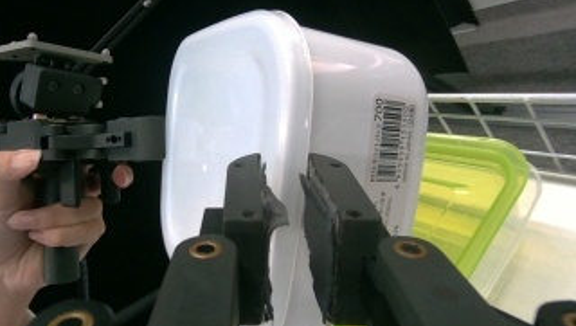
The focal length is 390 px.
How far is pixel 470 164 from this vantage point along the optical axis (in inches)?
7.21

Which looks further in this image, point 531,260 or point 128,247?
point 128,247

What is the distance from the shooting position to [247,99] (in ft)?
0.425

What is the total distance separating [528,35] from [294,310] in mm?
1810

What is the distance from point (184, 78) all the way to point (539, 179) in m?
0.183

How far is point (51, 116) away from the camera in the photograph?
0.860 feet

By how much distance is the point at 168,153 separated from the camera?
214 mm

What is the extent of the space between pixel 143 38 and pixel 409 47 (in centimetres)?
85.2

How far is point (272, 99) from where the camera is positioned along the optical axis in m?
0.106

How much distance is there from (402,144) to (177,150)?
0.373 feet

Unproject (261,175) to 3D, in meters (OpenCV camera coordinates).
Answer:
(-0.007, 0.003, 0.098)

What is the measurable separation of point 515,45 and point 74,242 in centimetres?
175.3

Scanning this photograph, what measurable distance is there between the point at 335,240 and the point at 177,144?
0.471 ft

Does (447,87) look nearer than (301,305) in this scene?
No

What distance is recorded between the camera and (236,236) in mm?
74

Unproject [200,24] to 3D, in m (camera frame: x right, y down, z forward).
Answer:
(-0.264, -0.418, 1.160)

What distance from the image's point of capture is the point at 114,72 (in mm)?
1052

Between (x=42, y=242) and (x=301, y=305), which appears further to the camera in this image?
(x=42, y=242)

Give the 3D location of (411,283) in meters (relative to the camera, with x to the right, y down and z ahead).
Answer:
(0.019, 0.019, 0.063)

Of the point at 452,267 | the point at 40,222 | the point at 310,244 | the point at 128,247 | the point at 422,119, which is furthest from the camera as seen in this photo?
the point at 128,247

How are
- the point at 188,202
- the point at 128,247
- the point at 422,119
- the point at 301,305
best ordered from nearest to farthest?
1. the point at 301,305
2. the point at 422,119
3. the point at 188,202
4. the point at 128,247

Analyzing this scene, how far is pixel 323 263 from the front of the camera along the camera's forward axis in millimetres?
84

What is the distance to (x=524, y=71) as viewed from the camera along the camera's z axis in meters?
1.480
